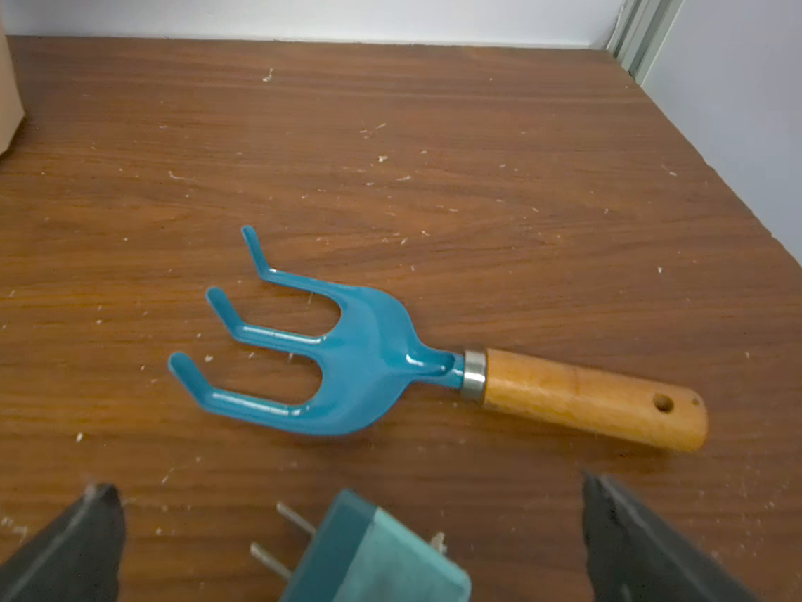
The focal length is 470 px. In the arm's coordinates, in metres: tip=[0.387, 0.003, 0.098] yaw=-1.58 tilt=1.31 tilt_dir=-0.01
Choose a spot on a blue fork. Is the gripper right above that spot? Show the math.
Blue fork: pixel (370, 356)
Where the gripper would land: (334, 595)
Gap right in the image ~ 0.014 m
Gap up in the image ~ 0.082 m
Image right, in the arm's axes = (cos(yaw), sin(yaw)) = (cos(-1.58), sin(-1.58)) = (-0.009, -1.000)
Image up, in the arm's axes = (-sin(yaw), cos(yaw)) = (1.000, -0.009)
Move = gap right * image right + gap up * image up = 0.014 * (-0.009, -1.000) + 0.082 * (1.000, -0.009) = (0.082, -0.015) m
Target = tip + move = (0.387, 0.003) + (0.082, -0.015) = (0.469, -0.012) m
Distance to move = sqrt(0.082**2 + (-0.015)**2) = 0.083 m
Lined up (within 0.02 m)? 0.083 >= 0.02, so no
